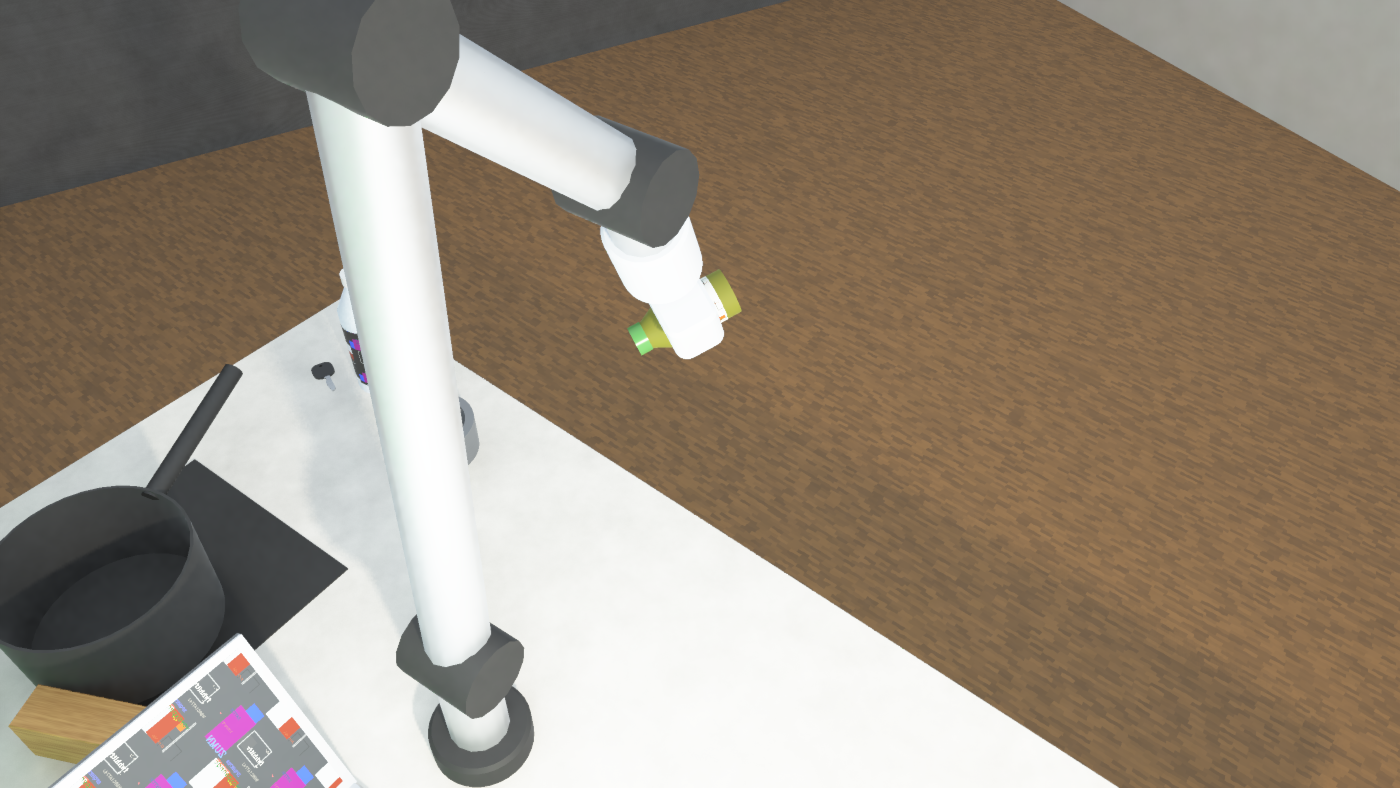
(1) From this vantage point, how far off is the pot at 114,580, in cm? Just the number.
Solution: 117
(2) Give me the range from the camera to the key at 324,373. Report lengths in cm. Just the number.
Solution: 140
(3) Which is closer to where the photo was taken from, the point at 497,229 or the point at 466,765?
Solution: point at 466,765
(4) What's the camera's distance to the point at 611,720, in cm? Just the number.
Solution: 106
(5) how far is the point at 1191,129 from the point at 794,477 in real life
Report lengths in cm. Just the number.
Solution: 204
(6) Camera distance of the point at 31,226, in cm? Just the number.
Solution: 303
